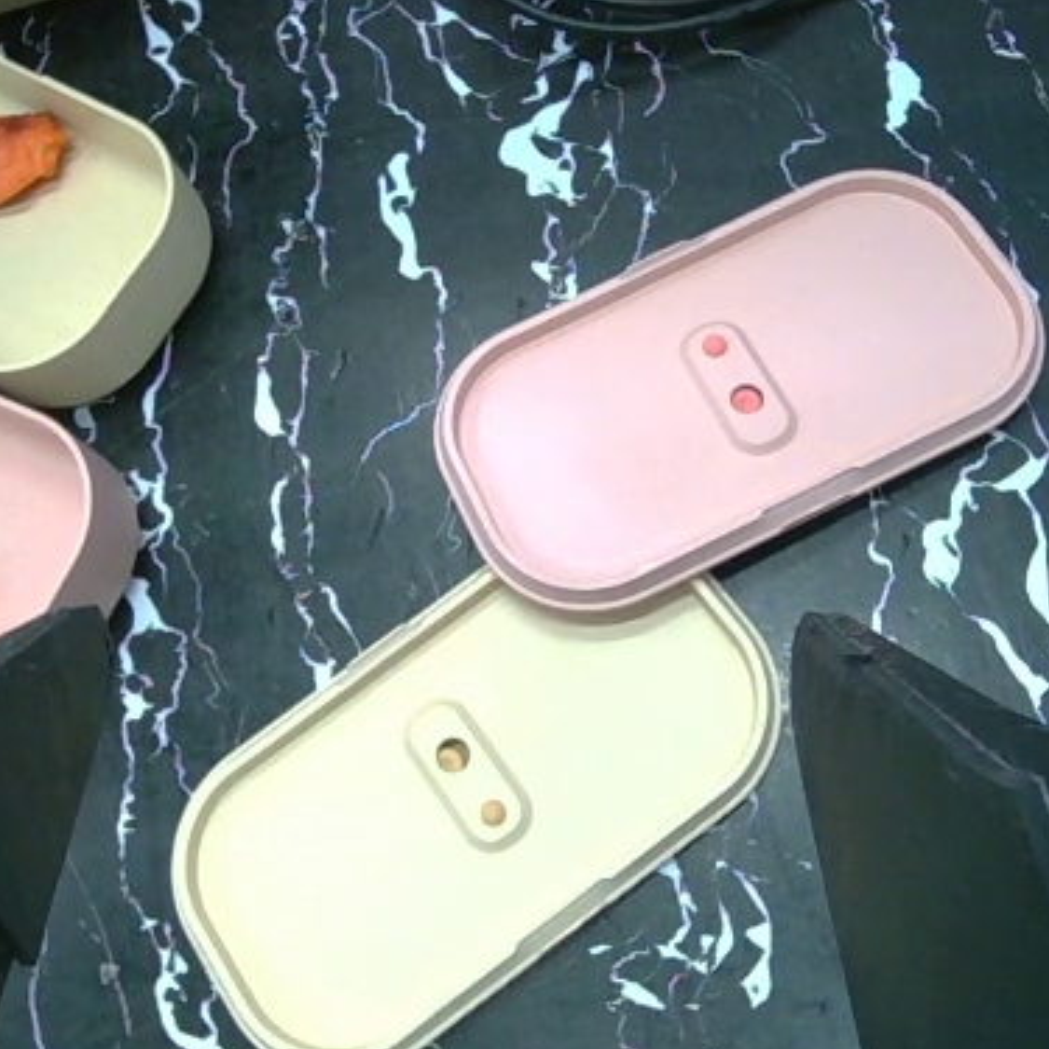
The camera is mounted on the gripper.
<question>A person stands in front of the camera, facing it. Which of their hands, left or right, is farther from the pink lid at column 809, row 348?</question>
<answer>Right</answer>
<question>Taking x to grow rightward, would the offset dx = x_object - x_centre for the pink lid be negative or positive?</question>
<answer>Positive</answer>
